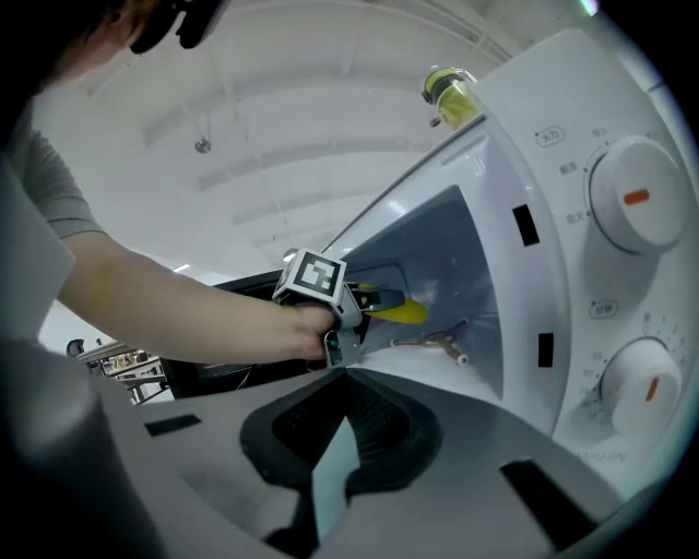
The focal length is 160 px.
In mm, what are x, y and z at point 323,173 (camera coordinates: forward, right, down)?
(3147, -570, -2369)

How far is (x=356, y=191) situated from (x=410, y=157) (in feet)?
5.17

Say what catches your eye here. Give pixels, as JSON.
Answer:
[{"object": "small bottle", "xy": [453, 93]}, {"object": "roller ring", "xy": [437, 345]}, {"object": "corn", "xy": [404, 310]}]

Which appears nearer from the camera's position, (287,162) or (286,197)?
(287,162)

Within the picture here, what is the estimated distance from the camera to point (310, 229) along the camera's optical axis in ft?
16.66

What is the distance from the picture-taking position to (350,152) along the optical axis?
2774 millimetres

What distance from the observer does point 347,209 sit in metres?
4.68

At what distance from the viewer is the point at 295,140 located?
7.192 feet

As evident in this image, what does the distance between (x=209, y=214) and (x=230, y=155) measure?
1615mm

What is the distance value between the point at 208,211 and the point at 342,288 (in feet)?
14.34

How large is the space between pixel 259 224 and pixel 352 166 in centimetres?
279.9

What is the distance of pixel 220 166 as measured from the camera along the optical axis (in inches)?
81.09

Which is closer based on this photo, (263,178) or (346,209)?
(263,178)

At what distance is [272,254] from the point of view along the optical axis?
5.68m

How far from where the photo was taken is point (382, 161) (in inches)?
125.15

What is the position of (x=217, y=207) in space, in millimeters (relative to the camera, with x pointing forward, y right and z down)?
(2887, -2918, -1661)

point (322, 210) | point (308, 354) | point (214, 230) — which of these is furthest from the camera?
point (322, 210)

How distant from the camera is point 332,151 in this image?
8.699 ft
